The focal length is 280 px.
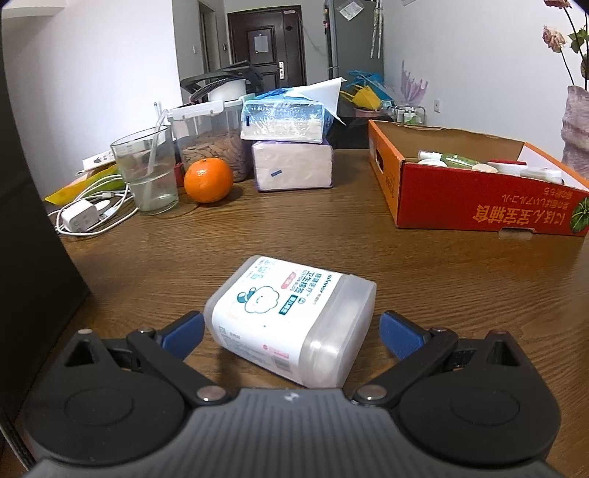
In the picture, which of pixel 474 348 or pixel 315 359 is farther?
pixel 315 359

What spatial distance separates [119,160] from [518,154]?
0.666 metres

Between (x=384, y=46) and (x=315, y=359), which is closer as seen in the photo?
(x=315, y=359)

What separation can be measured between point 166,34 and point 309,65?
2667mm

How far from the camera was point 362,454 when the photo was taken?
39 millimetres

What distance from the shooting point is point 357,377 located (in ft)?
0.469

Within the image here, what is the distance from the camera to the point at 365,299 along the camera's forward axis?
0.140m

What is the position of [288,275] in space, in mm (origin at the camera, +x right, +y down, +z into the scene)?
(-3, 21, 158)

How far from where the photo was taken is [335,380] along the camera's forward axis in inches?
4.55

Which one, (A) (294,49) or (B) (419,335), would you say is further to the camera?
(A) (294,49)

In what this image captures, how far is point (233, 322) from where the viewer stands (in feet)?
0.439

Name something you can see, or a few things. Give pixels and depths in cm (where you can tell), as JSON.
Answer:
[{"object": "white charger", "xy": [78, 218], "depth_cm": 30.2}, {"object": "drinking glass", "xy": [146, 172]}, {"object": "cotton swab box", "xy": [290, 320], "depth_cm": 13.0}, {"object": "orange cardboard tray", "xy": [460, 205], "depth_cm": 24.0}, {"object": "wooden table", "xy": [331, 235], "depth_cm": 26.7}]

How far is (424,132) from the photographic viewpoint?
40.6cm

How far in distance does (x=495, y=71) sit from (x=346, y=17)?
195.2cm

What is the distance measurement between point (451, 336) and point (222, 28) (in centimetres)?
469.1

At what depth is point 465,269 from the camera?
0.685 ft

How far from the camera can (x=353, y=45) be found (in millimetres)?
2290

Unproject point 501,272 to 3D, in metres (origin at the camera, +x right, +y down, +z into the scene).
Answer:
(0.190, 0.029, 0.199)
